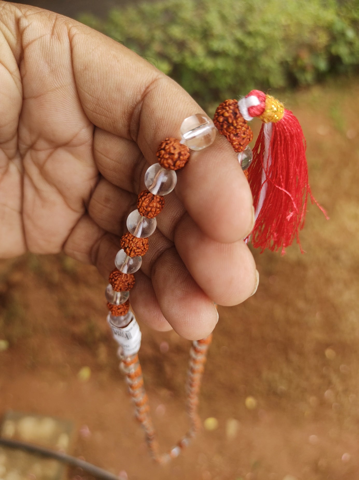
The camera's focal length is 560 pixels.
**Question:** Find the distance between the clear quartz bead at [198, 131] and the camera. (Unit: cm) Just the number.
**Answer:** 15.1

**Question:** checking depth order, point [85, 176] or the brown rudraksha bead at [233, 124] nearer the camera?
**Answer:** brown rudraksha bead at [233, 124]

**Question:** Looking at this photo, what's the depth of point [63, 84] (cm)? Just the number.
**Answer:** 18.2

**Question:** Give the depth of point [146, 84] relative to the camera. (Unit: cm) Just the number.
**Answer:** 17.1

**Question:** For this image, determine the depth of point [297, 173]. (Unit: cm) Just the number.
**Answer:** 16.8

